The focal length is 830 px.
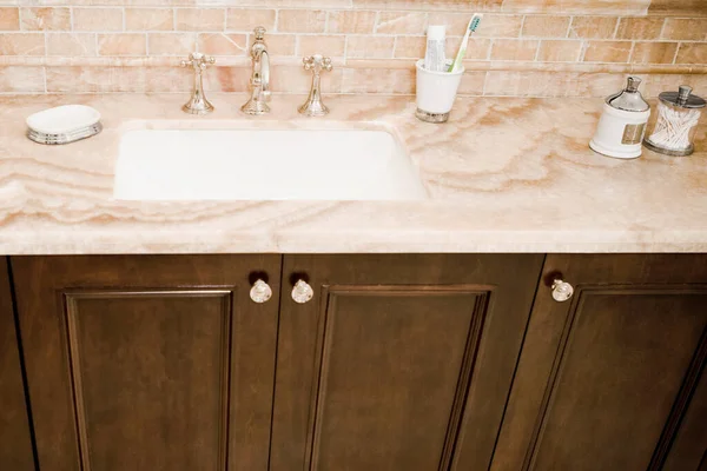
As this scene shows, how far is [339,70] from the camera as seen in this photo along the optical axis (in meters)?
1.79

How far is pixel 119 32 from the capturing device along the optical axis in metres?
1.66

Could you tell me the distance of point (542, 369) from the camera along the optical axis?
1509 millimetres

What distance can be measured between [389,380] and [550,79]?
82cm

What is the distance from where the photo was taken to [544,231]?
4.32 ft

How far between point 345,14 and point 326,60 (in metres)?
0.12

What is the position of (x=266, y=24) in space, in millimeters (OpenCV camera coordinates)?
(-178, -435, 1709)

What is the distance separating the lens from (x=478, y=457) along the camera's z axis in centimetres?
161

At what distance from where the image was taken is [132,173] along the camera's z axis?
159 centimetres

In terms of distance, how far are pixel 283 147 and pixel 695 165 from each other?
0.82 metres

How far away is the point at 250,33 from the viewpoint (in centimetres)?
171

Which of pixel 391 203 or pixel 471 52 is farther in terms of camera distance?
pixel 471 52

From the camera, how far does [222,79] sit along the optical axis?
1753mm

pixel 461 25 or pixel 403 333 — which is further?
pixel 461 25

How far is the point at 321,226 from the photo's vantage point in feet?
4.16

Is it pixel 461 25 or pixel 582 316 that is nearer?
pixel 582 316

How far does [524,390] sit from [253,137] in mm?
725

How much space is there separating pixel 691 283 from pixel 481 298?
377mm

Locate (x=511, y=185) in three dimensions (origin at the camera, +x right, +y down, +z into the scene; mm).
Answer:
(279, -88, 1465)

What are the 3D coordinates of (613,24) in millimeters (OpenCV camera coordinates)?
(574, -467, 1836)

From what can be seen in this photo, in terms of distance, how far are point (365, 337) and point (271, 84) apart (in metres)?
0.64
